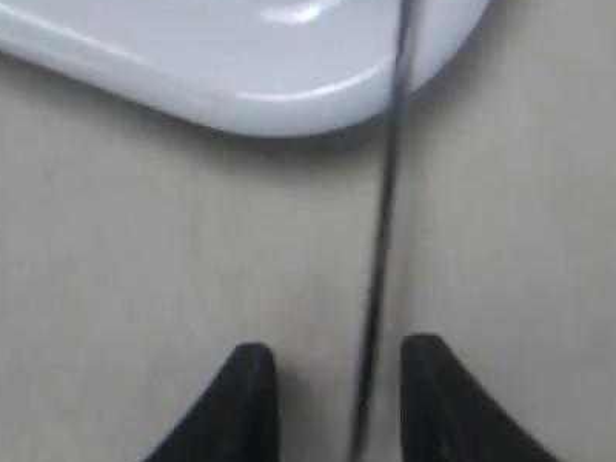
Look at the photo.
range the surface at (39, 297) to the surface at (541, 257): 8.5 centimetres
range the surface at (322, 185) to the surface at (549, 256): 4.0 centimetres
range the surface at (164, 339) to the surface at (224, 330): 1.1 centimetres
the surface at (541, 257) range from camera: 12.7 centimetres
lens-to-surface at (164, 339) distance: 13.3 centimetres
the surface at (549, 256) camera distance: 12.7 centimetres
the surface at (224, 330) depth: 13.3 centimetres
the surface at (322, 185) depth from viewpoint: 12.4 centimetres
